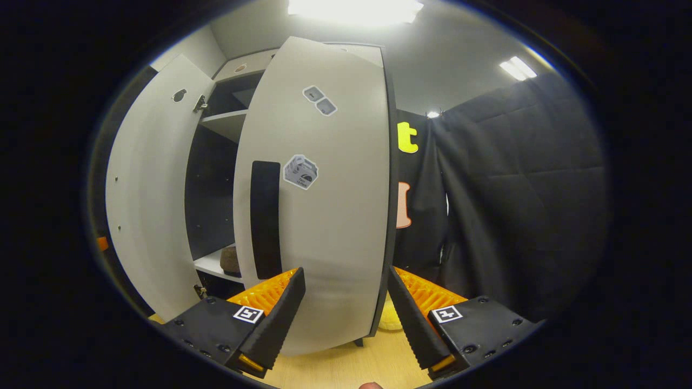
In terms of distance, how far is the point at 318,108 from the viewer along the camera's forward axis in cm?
25.3

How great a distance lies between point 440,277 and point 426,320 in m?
1.103

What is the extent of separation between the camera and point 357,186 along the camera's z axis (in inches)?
10.42

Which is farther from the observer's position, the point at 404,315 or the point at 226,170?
the point at 226,170

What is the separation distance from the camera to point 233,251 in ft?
1.097

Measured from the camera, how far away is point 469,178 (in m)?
0.773

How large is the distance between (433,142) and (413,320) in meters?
1.257

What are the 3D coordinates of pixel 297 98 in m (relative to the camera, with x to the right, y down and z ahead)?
(-0.087, -0.199, 0.248)

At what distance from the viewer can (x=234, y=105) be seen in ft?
1.507

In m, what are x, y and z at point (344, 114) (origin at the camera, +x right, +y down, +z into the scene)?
(-0.004, -0.159, 0.259)

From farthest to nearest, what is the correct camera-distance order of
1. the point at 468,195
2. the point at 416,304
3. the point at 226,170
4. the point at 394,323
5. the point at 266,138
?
the point at 468,195, the point at 226,170, the point at 394,323, the point at 266,138, the point at 416,304

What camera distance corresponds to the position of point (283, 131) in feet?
0.804

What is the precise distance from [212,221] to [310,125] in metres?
0.492

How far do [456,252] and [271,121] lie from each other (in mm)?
1081

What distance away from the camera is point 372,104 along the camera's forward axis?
0.266 metres

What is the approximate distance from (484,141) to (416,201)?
589 mm

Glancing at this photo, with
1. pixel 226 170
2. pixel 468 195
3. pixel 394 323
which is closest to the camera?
pixel 394 323

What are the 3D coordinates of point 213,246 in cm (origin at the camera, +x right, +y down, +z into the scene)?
(-45.1, 18.2, 43.5)

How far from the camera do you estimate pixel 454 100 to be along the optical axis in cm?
89.3

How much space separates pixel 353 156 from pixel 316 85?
0.577 ft

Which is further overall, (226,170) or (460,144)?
(460,144)

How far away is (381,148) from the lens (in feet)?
0.881

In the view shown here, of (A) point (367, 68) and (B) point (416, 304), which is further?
(A) point (367, 68)
